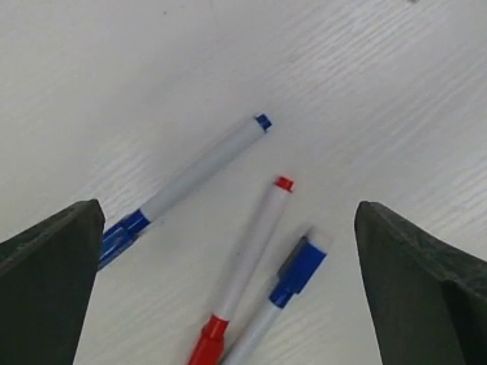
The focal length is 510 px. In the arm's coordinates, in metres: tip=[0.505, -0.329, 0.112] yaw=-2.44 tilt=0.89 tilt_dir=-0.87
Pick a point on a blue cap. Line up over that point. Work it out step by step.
Blue cap: pixel (306, 257)
Going straight down, the gripper lands at: (235, 189)
Offset right in the image ≈ 0.032 m
Offset up in the image ≈ -0.030 m
Image right, in the arm's axes = (cos(yaw), sin(yaw)) = (cos(-2.44), sin(-2.44)) = (-0.764, -0.645)
Image up, in the arm's axes = (-sin(yaw), cos(yaw)) = (0.645, -0.764)
Move = offset right × image right + offset up × image up = 0.032 × (-0.764, -0.645) + (-0.030) × (0.645, -0.764) = (-0.044, 0.002) m
New position = tip + move = (0.505, -0.329) + (-0.044, 0.002) = (0.461, -0.327) m
Distance to move = √((-0.044)² + 0.002²) = 0.044 m
Lined up before moving (within 0.02 m)? 0.044 ≥ 0.02, so no
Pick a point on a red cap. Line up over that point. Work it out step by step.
Red cap: pixel (208, 351)
Going straight down, the gripper lands at: (235, 189)
Offset right in the image ≈ -0.012 m
Offset up in the image ≈ -0.073 m
Image right, in the arm's axes = (cos(yaw), sin(yaw)) = (cos(-2.44), sin(-2.44)) = (-0.764, -0.645)
Image up, in the arm's axes = (-sin(yaw), cos(yaw)) = (0.645, -0.764)
Move = offset right × image right + offset up × image up = -0.012 × (-0.764, -0.645) + (-0.073) × (0.645, -0.764) = (-0.038, 0.064) m
New position = tip + move = (0.505, -0.329) + (-0.038, 0.064) = (0.467, -0.265) m
Distance to move = √((-0.038)² + 0.064²) = 0.074 m
Lined up before moving (within 0.02 m)? 0.074 ≥ 0.02, so no
